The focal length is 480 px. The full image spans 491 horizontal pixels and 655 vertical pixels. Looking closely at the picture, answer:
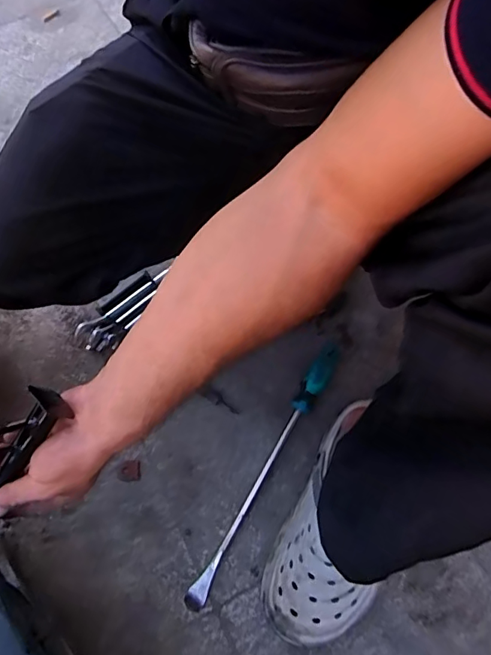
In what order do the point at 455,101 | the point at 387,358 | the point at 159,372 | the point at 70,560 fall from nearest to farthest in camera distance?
the point at 455,101 < the point at 159,372 < the point at 70,560 < the point at 387,358

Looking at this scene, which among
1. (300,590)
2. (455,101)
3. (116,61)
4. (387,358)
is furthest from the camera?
(387,358)

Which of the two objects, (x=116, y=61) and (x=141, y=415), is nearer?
(x=141, y=415)

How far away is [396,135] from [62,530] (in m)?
0.614

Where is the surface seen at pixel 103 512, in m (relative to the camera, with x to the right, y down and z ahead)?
(-0.189, 0.244, 0.642)

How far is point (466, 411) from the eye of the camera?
0.275m

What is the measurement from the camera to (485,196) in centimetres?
21.9

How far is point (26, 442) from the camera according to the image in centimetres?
39.9

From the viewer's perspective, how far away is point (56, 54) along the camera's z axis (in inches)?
38.99

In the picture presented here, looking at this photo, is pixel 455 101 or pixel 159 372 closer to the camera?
pixel 455 101

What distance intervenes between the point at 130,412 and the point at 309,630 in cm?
33.5

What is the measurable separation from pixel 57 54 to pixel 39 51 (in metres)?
0.039

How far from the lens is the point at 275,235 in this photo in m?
0.316

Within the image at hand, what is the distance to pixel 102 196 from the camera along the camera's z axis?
1.557 feet

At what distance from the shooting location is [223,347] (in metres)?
0.353

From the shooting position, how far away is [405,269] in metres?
0.274

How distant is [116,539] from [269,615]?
20.8 cm

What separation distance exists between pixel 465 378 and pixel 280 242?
137 millimetres

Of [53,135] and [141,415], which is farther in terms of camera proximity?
[53,135]

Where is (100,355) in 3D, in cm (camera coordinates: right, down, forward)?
(-21.6, 4.1, 70.7)

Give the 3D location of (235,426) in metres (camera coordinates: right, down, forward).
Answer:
(-0.014, 0.137, 0.674)

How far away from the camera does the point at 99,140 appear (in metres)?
0.470

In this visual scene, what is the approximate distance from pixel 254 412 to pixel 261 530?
149 mm
